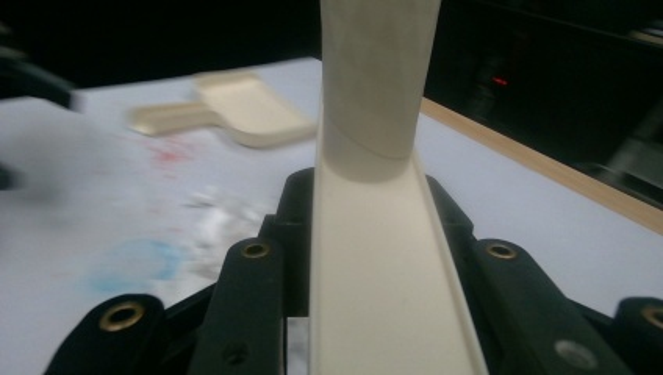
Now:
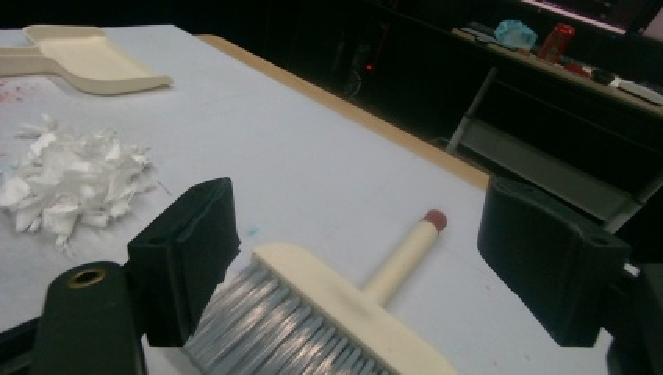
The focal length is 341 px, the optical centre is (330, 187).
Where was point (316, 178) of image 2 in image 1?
hidden
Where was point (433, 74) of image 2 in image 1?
[588, 87]
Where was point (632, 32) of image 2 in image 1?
out of view
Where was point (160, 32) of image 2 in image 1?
[302, 66]
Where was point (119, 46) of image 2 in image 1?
[271, 88]
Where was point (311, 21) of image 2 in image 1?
[439, 36]
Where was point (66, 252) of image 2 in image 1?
out of view
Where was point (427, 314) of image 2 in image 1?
out of view
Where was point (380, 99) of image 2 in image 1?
[513, 116]
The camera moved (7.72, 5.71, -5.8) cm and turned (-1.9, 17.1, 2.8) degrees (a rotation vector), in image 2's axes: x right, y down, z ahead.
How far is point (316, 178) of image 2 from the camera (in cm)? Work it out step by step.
Match in image 1: hidden, so can't triangulate
Depth by eye ≈ 35.6 cm
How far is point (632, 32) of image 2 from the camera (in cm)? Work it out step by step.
Match in image 1: out of view, so can't triangulate
Depth by eye ≈ 125.6 cm
